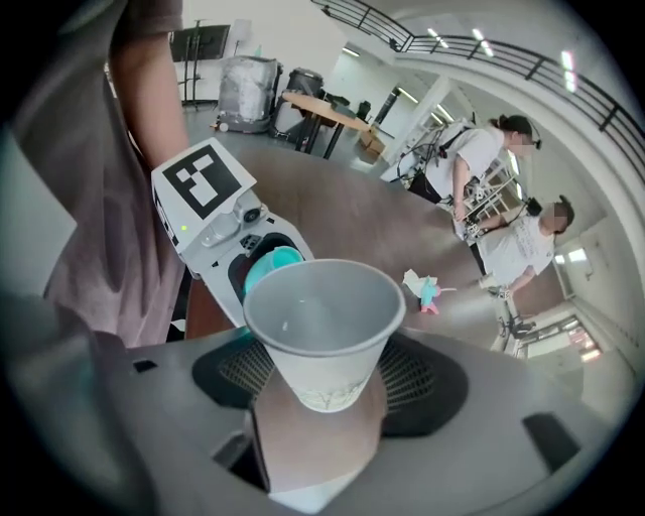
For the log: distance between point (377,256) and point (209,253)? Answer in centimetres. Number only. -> 33.4
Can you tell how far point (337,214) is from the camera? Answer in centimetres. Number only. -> 37.7
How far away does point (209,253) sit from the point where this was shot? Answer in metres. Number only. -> 0.121
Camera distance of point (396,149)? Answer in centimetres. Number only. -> 282.8
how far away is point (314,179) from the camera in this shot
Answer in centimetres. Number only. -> 41.6
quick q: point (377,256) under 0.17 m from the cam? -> No
